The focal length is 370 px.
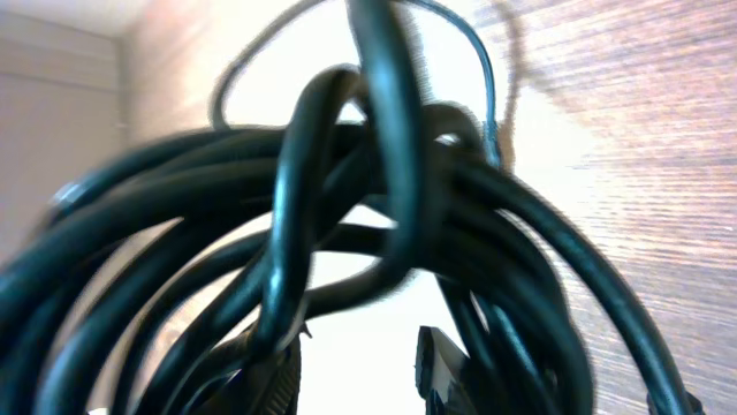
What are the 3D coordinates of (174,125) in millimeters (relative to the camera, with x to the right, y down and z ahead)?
(-316, -135, 616)

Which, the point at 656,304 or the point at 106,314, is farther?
the point at 656,304

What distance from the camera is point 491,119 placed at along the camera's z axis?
256 millimetres

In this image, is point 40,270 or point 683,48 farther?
point 683,48

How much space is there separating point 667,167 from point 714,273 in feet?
0.189

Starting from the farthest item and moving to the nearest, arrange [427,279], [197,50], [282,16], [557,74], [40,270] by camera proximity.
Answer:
[197,50] > [282,16] > [427,279] > [557,74] > [40,270]

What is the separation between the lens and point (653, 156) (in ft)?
0.655

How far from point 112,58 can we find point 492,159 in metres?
0.852

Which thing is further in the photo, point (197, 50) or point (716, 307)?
point (197, 50)

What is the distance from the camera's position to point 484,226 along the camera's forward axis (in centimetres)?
8.6

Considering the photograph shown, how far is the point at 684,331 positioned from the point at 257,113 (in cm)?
43.1

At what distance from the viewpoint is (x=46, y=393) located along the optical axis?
0.228 feet

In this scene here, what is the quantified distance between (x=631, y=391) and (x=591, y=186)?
0.121 m

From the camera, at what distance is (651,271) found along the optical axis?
0.204 metres

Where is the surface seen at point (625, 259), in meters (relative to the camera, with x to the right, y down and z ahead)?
(0.149, 0.030, 0.211)

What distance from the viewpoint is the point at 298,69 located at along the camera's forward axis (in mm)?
393

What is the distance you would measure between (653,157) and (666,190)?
0.019 metres

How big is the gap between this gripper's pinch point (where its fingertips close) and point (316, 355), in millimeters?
340

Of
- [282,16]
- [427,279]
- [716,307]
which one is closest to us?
[716,307]

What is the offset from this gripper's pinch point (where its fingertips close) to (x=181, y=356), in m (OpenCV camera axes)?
(-0.042, 0.000, -0.010)

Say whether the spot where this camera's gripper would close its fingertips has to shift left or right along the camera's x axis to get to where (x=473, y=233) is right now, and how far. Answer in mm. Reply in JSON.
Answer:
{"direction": "right", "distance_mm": 26}

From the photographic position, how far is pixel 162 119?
0.649 meters

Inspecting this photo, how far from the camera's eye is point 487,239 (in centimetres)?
8.7

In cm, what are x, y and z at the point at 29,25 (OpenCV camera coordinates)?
(-61.2, -33.0, 67.7)

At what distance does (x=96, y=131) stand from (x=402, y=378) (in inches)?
31.04

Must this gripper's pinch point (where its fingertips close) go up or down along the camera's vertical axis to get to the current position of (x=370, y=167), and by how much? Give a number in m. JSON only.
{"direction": "up", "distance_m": 0.042}

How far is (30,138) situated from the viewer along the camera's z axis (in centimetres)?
68.5
